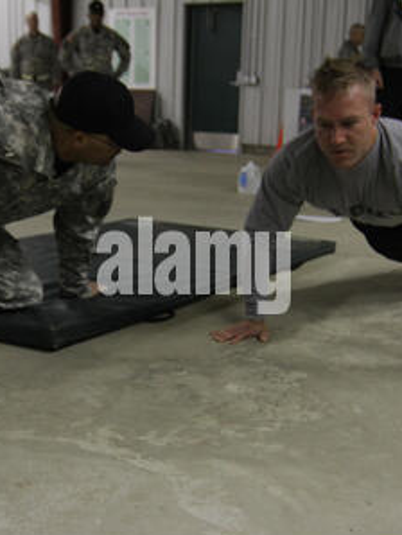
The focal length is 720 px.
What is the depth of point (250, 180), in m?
5.438
